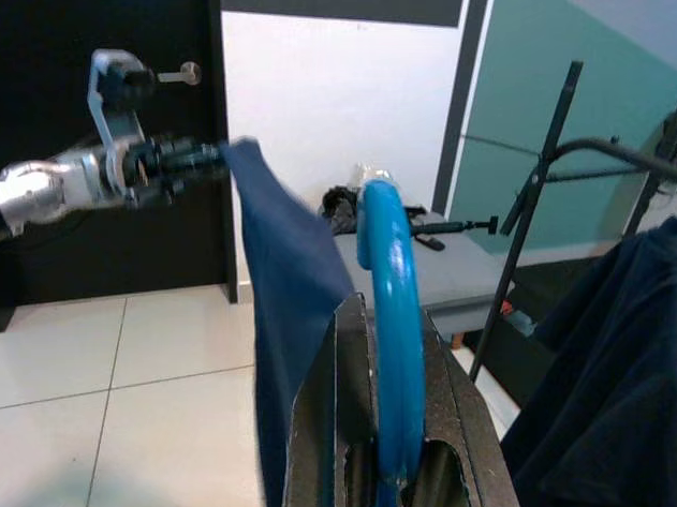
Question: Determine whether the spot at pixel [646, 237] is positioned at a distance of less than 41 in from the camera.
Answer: yes

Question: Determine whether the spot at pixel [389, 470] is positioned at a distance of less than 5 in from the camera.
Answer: yes

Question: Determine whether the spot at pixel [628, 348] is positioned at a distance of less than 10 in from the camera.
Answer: no

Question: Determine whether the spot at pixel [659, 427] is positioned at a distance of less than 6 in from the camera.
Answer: no

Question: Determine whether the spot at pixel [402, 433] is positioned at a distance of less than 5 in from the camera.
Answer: yes

